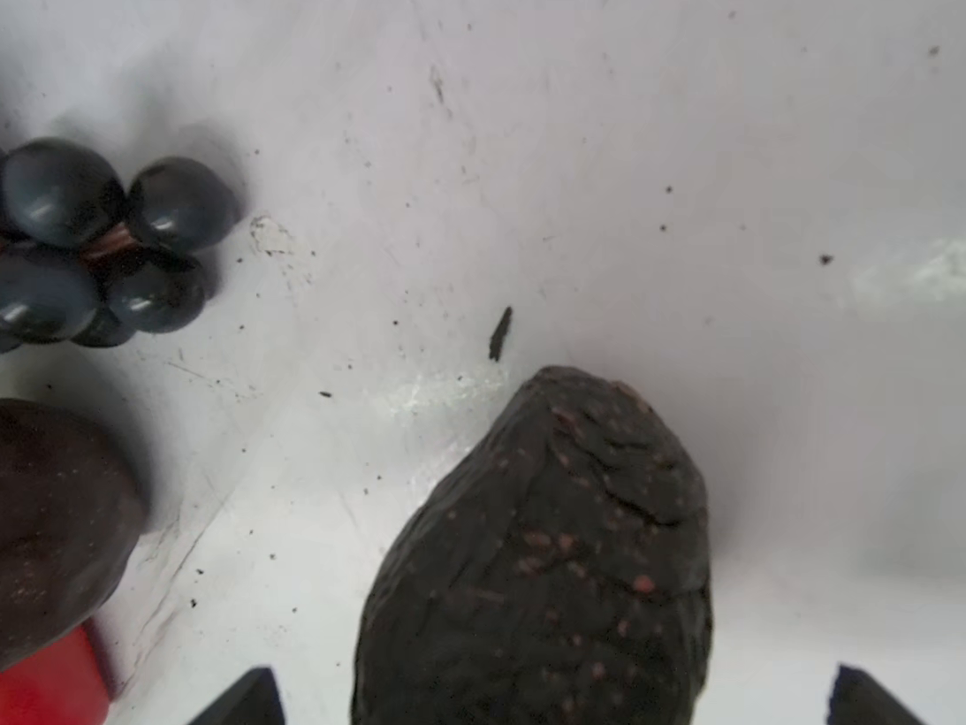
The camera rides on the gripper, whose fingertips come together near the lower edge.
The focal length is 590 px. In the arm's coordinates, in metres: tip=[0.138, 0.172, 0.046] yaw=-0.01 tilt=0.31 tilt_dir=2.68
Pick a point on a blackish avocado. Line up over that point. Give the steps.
Blackish avocado: at (533, 621)
Going straight down, the gripper lands at: (558, 715)
Gap right in the picture ≈ -0.002 m
Gap up in the picture ≈ 0.023 m
Picture right, in the arm's axes = (cos(yaw), sin(yaw)) = (cos(-0.01), sin(-0.01)) = (1.000, -0.010)
Picture up, in the arm's axes = (-sin(yaw), cos(yaw)) = (0.010, 1.000)
Move = gap right · picture right + gap up · picture up = -0.002 · (1.000, -0.010) + 0.023 · (0.010, 1.000) = (-0.002, 0.023) m
New position = tip + move = (0.138, 0.172) + (-0.002, 0.023) = (0.136, 0.195) m
Length of the move = √((-0.002)² + 0.023²) = 0.023 m
Lined up before the move (within 0.02 m)? 0.023 ≥ 0.02, so no
